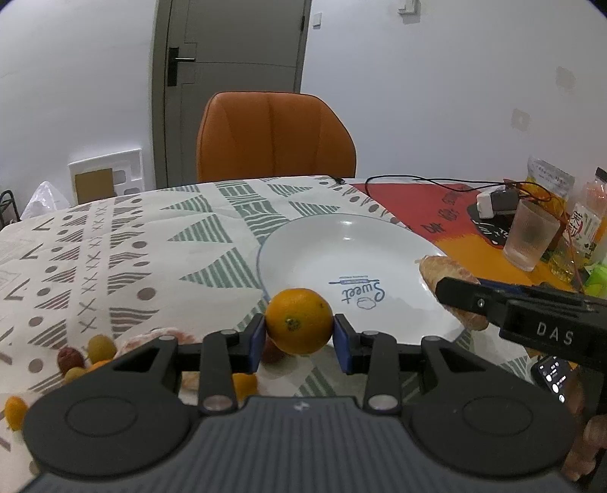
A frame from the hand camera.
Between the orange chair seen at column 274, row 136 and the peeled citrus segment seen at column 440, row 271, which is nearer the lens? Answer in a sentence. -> The peeled citrus segment is nearer the lens.
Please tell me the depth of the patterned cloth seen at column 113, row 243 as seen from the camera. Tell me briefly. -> About 0.297 m from the camera.
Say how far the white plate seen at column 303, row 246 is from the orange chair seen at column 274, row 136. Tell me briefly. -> Roughly 0.568 m.
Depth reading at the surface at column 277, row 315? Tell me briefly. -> Around 0.141 m.
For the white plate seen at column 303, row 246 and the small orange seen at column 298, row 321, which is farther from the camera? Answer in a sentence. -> The farther one is the white plate.
